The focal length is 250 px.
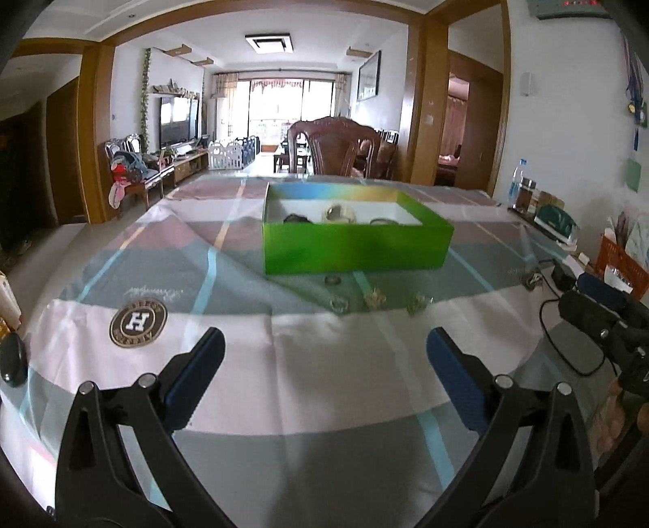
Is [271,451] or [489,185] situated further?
[489,185]

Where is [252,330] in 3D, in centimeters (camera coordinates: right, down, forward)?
(-7.4, 7.4, 23.9)

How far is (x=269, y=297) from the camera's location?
284 millimetres

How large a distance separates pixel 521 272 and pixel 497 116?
3.174m

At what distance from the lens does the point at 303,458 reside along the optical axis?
0.134 meters

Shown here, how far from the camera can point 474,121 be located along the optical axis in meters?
2.608

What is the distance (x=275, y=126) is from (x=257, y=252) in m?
5.753

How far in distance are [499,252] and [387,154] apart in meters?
2.494

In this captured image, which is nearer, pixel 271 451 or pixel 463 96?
pixel 271 451

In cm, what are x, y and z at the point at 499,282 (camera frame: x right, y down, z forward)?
(30.0, 4.2, 34.9)

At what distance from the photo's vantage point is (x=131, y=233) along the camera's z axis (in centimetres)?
39.6

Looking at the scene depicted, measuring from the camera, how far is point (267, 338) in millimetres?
232

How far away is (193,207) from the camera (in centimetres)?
52.0

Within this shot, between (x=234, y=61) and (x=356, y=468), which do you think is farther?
(x=234, y=61)

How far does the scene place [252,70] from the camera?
14.396 ft

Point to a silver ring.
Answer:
[338, 304]

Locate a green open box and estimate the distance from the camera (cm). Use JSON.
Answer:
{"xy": [357, 245], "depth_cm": 32.0}

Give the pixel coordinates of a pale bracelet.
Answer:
(338, 213)

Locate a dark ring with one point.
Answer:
(331,280)

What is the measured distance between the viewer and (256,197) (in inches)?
23.64

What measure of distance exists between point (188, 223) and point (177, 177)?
372.3cm
